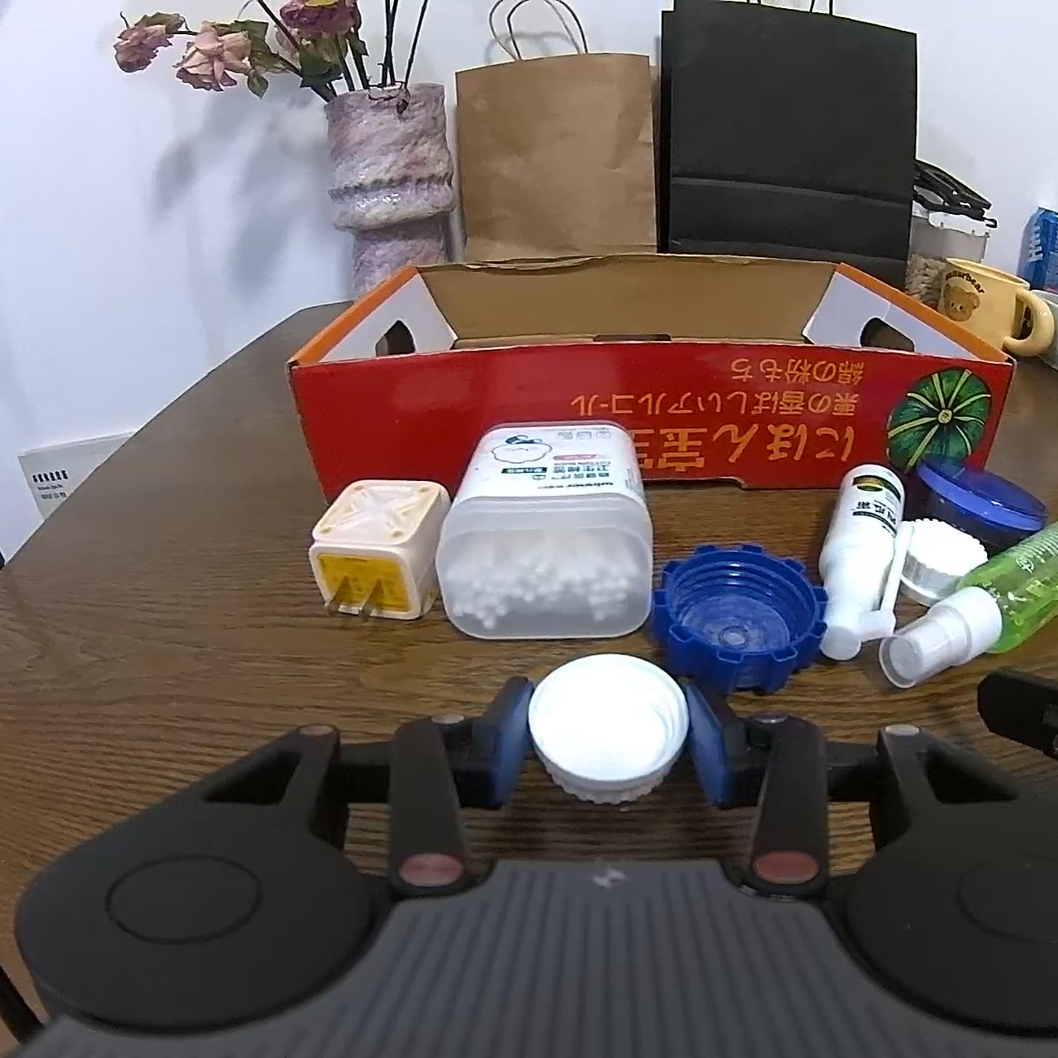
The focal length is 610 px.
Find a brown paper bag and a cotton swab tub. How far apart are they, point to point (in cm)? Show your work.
Brown paper bag: at (555, 155), depth ~ 53.2 cm
Cotton swab tub: at (547, 538), depth ~ 18.3 cm
Difference in the image plane ~ 39.9 cm
Depth difference = 53.2 - 18.3 = 34.9 cm
Distance = sqrt(difference in the image plane**2 + depth difference**2) = sqrt(39.9**2 + 34.9**2) = 53.0 cm
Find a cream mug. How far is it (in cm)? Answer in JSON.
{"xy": [990, 306], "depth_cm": 48.5}
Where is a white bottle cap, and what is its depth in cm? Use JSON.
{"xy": [609, 721], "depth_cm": 13.8}
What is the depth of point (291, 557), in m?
0.236
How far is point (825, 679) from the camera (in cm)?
18.2
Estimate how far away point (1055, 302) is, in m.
0.503
